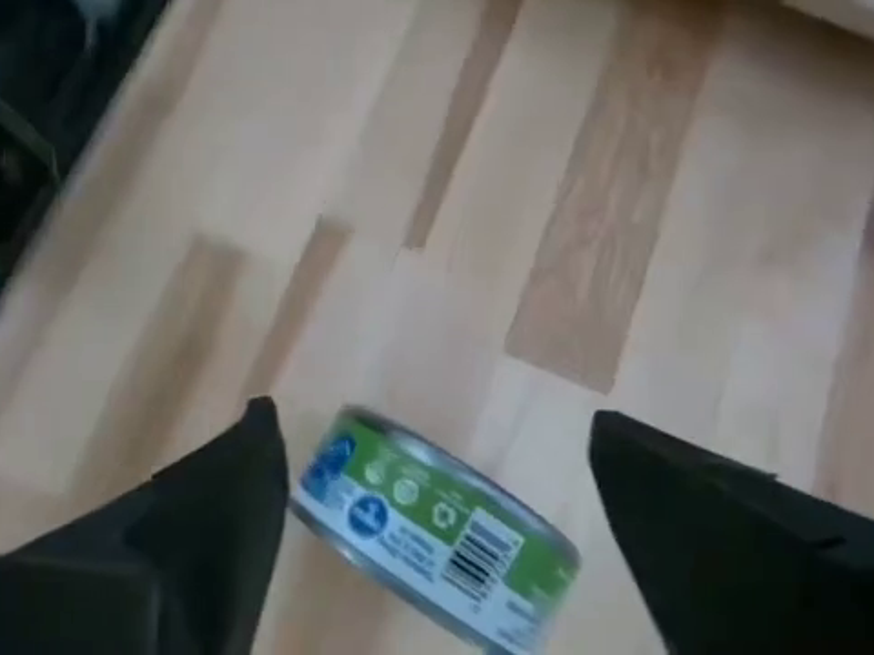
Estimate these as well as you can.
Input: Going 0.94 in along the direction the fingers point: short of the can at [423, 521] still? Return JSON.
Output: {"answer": false}
